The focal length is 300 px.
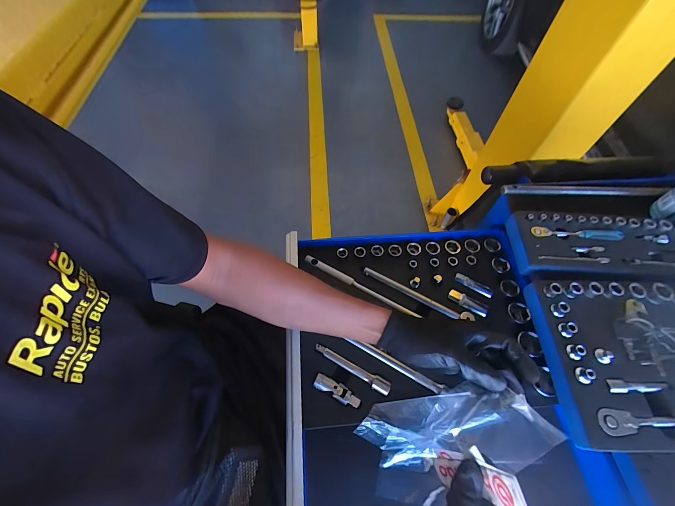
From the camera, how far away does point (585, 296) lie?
1.280ft

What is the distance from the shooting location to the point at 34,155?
191mm

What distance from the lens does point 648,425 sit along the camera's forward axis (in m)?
0.32

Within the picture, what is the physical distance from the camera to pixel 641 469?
1.070ft

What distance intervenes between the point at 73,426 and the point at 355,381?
12.61 inches

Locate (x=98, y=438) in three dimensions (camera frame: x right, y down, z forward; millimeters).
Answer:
(-173, 135, 216)

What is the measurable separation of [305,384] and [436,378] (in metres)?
0.19

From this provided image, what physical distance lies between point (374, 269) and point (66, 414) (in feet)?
1.39

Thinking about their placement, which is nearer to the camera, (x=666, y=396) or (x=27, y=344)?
(x=27, y=344)

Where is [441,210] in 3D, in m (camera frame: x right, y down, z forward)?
(0.606, -0.247, 1.731)

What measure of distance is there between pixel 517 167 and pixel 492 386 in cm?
46.3

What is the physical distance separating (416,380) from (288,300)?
227 mm

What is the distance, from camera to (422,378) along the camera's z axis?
0.45m

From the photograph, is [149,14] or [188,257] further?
[149,14]

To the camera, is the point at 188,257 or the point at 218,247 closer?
the point at 188,257

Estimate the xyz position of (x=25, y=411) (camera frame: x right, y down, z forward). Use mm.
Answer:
(-180, 92, 172)

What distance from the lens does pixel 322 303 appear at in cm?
40.0

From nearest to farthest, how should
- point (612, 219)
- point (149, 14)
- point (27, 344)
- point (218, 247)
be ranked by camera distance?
point (27, 344) < point (218, 247) < point (612, 219) < point (149, 14)

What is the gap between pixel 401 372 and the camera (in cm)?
44.8

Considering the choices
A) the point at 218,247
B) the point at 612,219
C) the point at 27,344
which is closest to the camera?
the point at 27,344

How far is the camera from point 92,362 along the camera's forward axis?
0.22 meters

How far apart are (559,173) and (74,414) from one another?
2.599 feet

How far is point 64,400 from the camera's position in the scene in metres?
0.20
